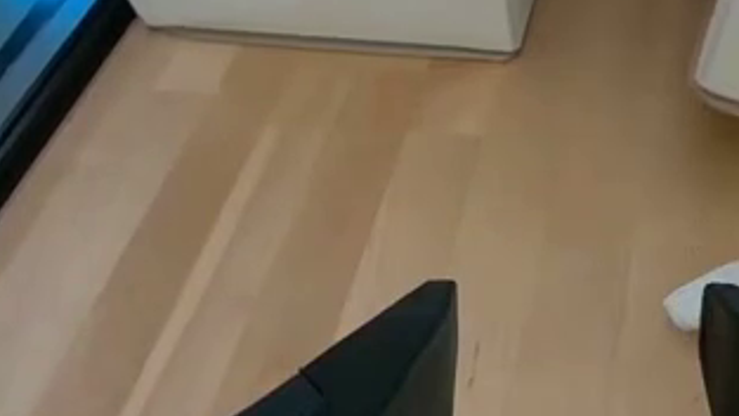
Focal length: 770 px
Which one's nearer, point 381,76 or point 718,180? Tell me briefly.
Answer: Point 718,180, it seems.
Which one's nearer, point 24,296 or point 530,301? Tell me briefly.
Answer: Point 530,301, it seems.
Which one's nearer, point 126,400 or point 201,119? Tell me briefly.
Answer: Point 126,400, it seems.
